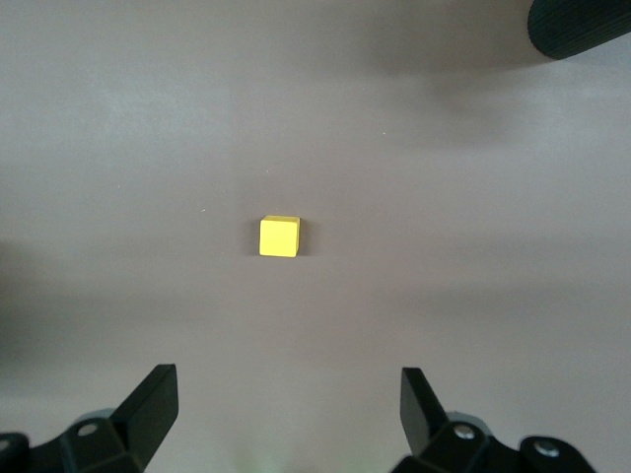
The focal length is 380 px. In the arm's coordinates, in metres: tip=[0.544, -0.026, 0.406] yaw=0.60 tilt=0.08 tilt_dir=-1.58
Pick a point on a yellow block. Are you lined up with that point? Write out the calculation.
Yellow block: pixel (279, 231)
Going straight down, the gripper lands at: (319, 229)
Offset right in the image ≈ -0.053 m
Offset up in the image ≈ 0.007 m
Image right, in the arm's axes = (cos(yaw), sin(yaw)) = (cos(0.60), sin(0.60)) = (0.825, 0.565)
Image up, in the arm's axes = (-sin(yaw), cos(yaw)) = (-0.565, 0.825)
Move = offset right · image right + offset up · image up = -0.053 · (0.825, 0.565) + 0.007 · (-0.565, 0.825) = (-0.048, -0.024) m
Target = tip + move = (0.544, -0.026) + (-0.048, -0.024) = (0.496, -0.050) m
Distance to move = √((-0.048)² + (-0.024)²) = 0.054 m
Lined up (within 0.02 m)? 0.054 ≥ 0.02, so no
